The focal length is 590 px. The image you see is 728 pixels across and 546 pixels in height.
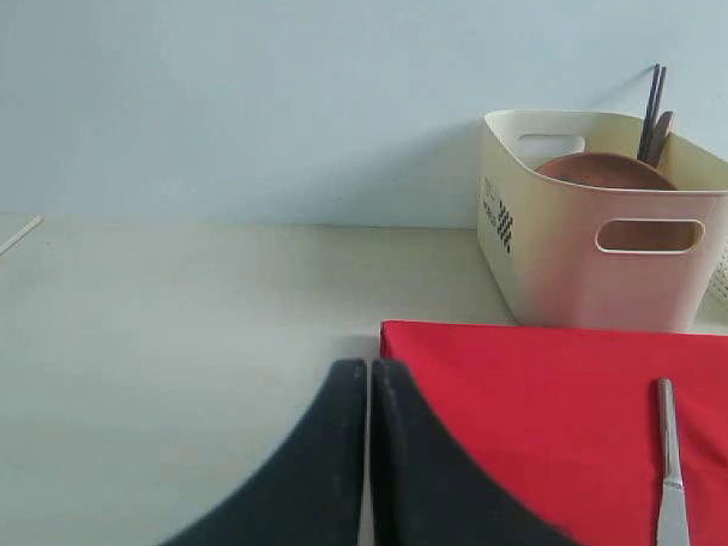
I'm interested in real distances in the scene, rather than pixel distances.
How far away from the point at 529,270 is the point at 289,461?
43.7 centimetres

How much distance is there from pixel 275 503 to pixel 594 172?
48.5 centimetres

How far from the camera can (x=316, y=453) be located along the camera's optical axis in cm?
8.2

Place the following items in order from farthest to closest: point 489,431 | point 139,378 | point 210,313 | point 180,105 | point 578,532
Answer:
point 180,105, point 210,313, point 139,378, point 489,431, point 578,532

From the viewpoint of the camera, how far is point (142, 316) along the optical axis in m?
0.524

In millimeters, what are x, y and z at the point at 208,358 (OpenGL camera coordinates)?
(-123, -67, -473)

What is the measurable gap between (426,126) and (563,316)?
270 millimetres

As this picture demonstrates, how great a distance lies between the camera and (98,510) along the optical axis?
0.348 meters

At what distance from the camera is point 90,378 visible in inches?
17.68

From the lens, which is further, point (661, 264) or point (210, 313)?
point (210, 313)

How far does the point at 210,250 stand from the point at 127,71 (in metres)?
0.204

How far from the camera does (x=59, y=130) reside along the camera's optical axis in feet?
2.128

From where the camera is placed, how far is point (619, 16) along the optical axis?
0.583m

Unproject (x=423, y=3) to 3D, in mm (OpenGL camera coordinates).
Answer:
(60, 268, -577)

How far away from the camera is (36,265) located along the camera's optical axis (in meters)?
0.600

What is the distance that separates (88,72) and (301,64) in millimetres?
223

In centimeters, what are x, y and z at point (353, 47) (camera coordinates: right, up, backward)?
(-1.1, 23.2, -59.9)

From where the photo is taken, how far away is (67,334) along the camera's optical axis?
49.8cm

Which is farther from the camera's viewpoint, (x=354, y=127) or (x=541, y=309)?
(x=354, y=127)

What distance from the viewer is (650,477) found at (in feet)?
1.183

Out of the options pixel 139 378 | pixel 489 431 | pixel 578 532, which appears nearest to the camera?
pixel 578 532

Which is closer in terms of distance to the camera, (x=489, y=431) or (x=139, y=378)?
(x=489, y=431)

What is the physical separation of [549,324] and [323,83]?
33.8 cm
